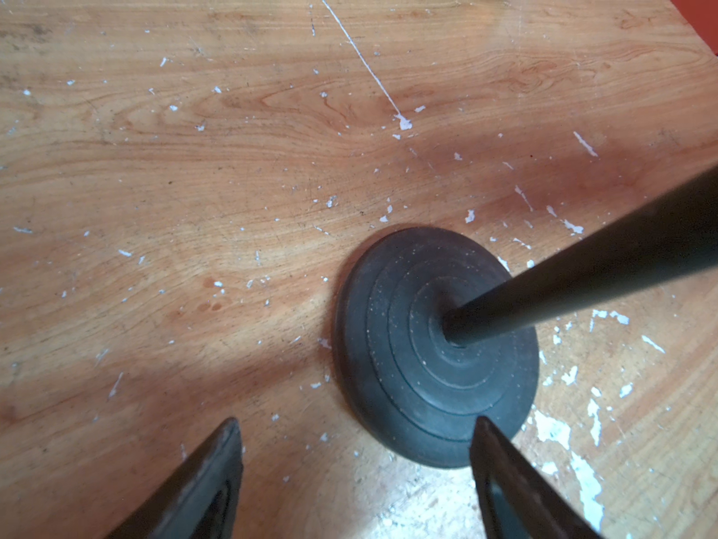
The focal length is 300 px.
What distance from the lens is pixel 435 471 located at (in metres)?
0.15

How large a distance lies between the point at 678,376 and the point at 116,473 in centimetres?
32.0

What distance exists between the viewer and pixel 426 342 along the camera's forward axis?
0.474ft

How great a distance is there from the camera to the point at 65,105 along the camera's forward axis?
0.15 m

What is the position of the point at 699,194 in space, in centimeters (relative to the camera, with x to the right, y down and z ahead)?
(5.6, -1.2, 5.0)

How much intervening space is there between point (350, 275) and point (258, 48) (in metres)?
0.16

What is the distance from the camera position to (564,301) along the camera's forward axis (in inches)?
3.16

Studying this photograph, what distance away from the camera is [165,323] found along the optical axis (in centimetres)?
13.2

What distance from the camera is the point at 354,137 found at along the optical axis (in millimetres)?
192

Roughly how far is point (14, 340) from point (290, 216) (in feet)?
0.39

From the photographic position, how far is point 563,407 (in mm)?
175

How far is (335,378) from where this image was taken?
5.81 inches

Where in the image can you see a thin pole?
(596, 261)

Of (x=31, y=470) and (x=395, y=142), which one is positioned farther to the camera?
(x=395, y=142)

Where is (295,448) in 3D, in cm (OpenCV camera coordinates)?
(-2.7, 7.2, 13.2)

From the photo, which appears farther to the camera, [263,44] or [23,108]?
[263,44]

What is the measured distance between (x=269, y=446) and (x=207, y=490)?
5.6 centimetres

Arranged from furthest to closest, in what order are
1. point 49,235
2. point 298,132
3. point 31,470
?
point 298,132, point 49,235, point 31,470
